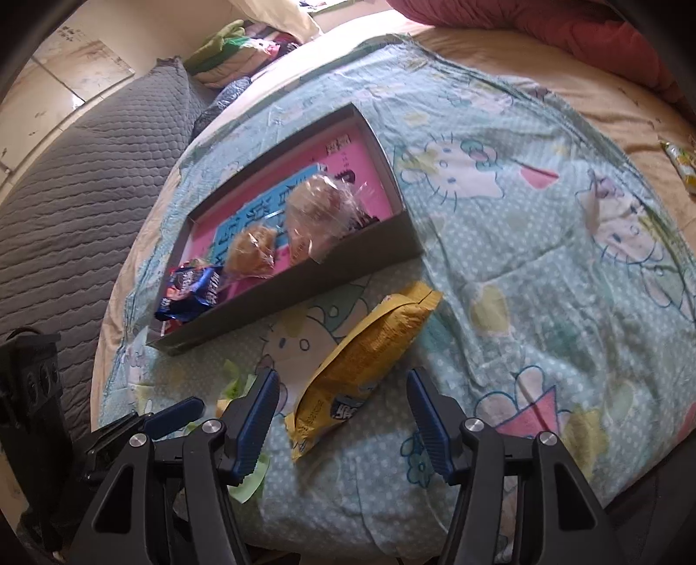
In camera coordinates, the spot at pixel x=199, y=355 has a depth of 23 cm.
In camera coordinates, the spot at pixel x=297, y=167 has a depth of 29 cm.
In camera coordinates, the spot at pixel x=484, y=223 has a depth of 15 cm.
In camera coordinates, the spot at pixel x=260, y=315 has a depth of 21 cm.
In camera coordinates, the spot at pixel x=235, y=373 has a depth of 20 cm.
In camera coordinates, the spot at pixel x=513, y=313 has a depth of 12 cm.
